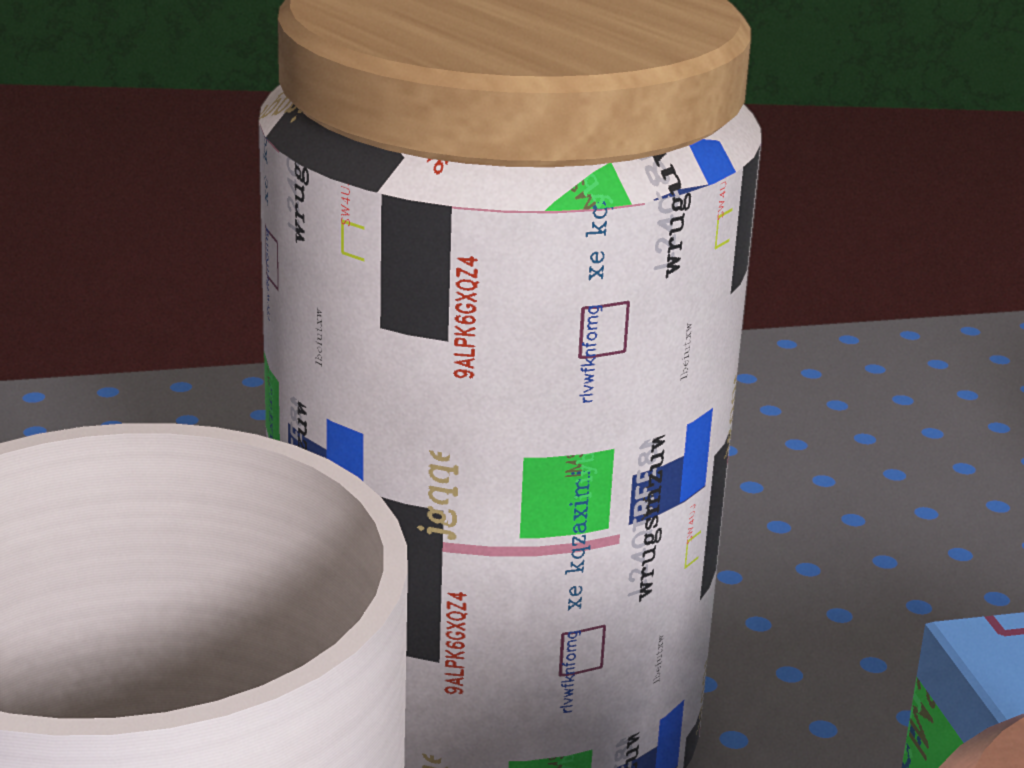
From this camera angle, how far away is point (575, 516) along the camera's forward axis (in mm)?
325

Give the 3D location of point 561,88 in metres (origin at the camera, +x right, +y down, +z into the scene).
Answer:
(0.008, -0.045, 0.294)

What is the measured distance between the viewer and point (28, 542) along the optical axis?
27.0 cm

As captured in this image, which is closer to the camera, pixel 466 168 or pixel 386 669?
pixel 386 669

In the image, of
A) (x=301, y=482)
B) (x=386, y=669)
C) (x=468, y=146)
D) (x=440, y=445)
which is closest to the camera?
(x=386, y=669)

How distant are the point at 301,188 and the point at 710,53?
7.0cm

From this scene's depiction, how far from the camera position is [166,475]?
0.891 feet

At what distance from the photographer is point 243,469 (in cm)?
26.9

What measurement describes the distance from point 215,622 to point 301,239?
0.07m

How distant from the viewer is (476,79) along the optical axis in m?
0.29

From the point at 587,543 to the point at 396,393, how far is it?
0.04 metres

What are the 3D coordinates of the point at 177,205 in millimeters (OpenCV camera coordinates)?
(-429, -229, 2455)

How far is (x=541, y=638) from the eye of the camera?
335 millimetres

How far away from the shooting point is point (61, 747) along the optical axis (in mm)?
208

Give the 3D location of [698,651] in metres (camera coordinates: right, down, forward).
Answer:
(0.036, 0.051, 0.366)

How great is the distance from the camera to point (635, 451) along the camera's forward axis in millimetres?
325

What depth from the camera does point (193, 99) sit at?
2828 millimetres

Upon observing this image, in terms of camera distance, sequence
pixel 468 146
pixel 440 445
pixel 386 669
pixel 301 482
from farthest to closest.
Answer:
pixel 440 445 > pixel 468 146 > pixel 301 482 > pixel 386 669

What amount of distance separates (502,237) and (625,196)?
0.068 feet

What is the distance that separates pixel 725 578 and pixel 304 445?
0.492 ft

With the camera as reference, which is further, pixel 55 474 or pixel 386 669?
pixel 55 474

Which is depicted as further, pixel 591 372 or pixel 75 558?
pixel 591 372

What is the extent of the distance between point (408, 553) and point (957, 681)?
4.03 inches
